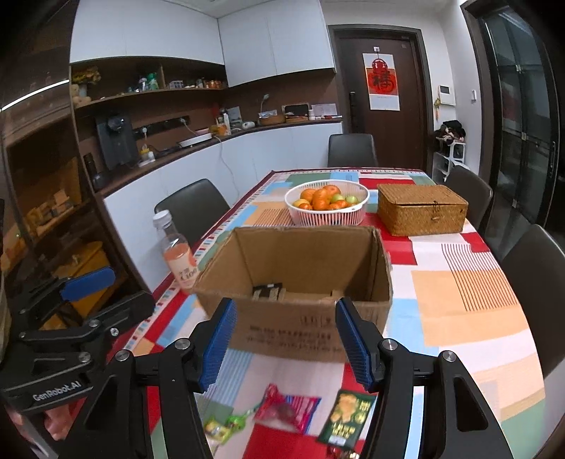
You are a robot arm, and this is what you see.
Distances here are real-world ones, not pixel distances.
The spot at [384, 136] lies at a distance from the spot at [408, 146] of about 301 mm.
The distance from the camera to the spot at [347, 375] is 263 mm.
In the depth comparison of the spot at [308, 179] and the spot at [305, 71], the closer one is the spot at [308, 179].
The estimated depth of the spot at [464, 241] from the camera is 447 mm.
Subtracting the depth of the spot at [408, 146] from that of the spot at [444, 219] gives -1492 mm.
